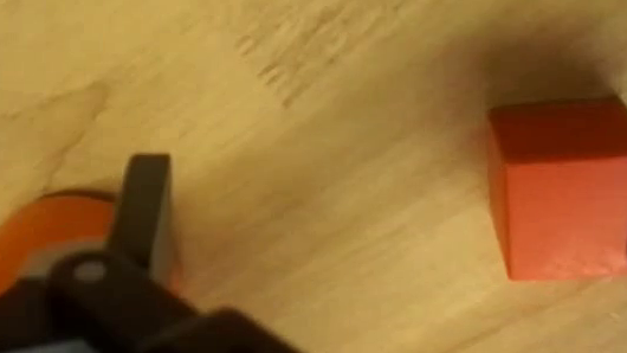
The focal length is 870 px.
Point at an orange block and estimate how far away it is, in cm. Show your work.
Location: (569, 147)
Opposite edges: (567, 100), (579, 277)
Size in pixels = sqrt((579 - 567)^2 + (277 - 100)^2) = 177 px
Physical size: about 4.2 cm
Depth = focal length * physical size / size in pixels = 870 * 4.2 / 177 = 20.6 cm
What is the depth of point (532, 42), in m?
0.21
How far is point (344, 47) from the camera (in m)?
0.22
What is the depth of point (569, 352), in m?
0.24
